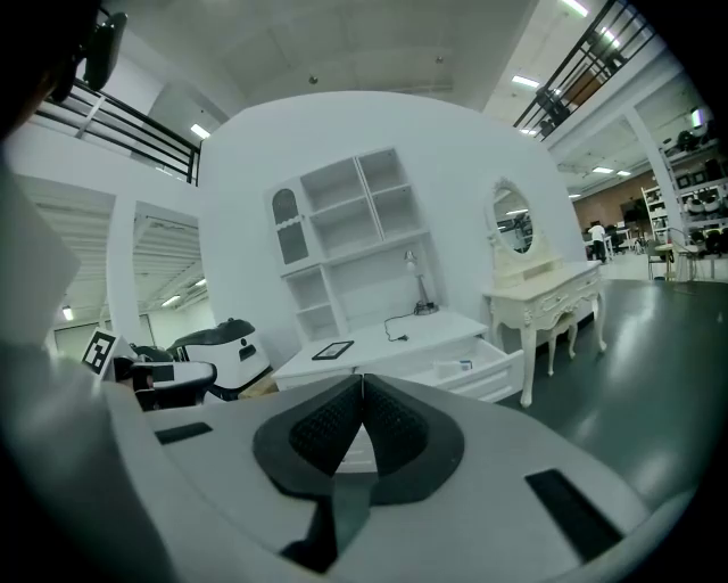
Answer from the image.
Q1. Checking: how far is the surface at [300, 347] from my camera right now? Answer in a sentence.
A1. It's 4.4 feet away.

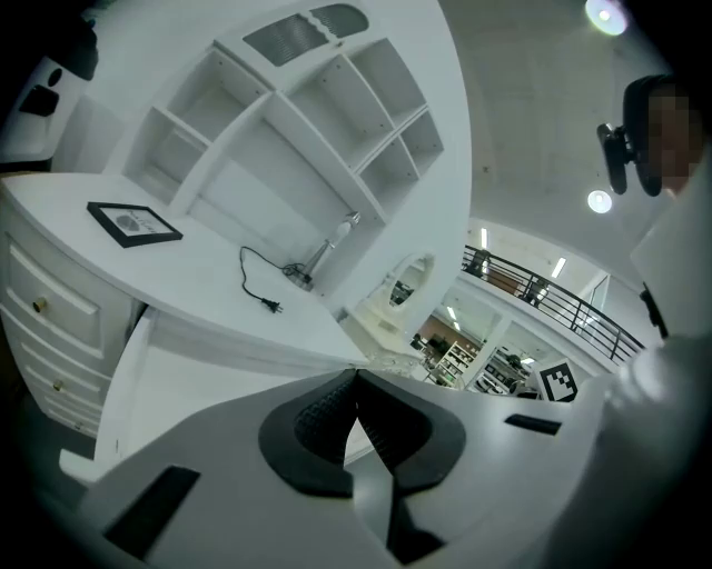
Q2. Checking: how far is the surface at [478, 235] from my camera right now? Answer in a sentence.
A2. It's 17.0 feet away.

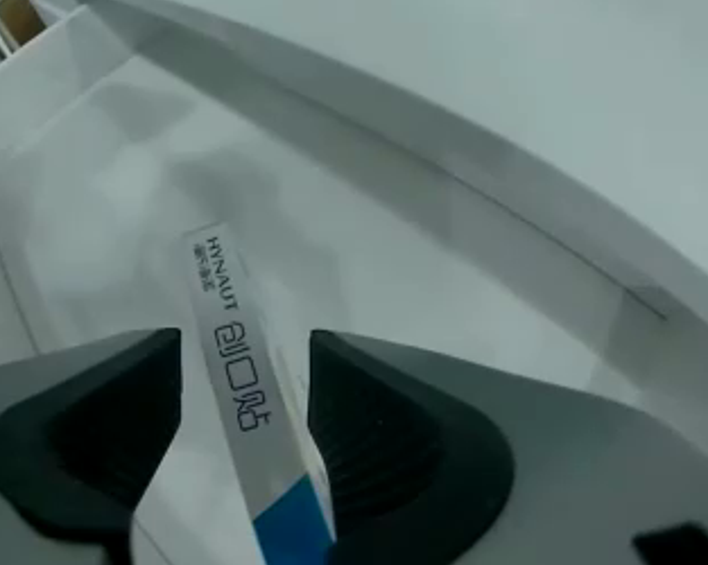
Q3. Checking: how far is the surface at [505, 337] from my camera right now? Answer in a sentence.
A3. It's 0.7 feet away.

